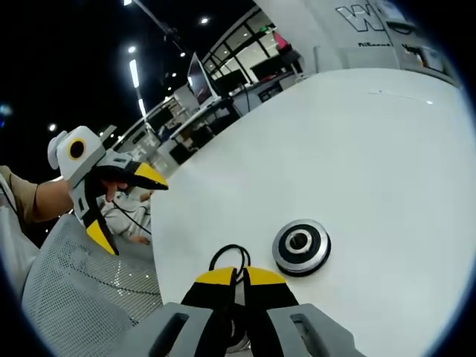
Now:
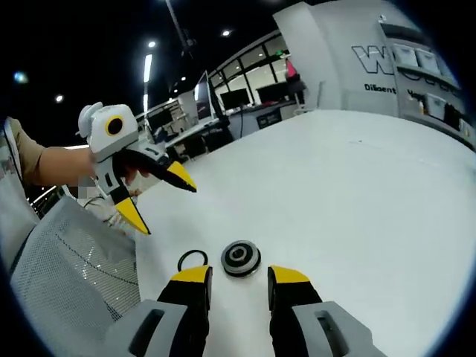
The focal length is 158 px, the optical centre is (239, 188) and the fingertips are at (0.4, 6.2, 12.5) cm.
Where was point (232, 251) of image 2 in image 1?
[288, 239]
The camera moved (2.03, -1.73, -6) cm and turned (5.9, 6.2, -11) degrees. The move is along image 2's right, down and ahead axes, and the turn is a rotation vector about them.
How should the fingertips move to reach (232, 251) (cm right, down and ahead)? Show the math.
In image 1: (288, 239)
Lens distortion: too large to triangulate
Depth ≈ 16.3 cm
Right of the camera ≈ -0.8 cm
Down from the camera ≈ 6.9 cm
Offset = (right, down, depth) − fingertips = (-0.8, 6.9, 16.3) − (0.4, 6.2, 12.5) = (-1.2, 0.7, 3.8) cm
Would the fingertips close on that exact spot? no
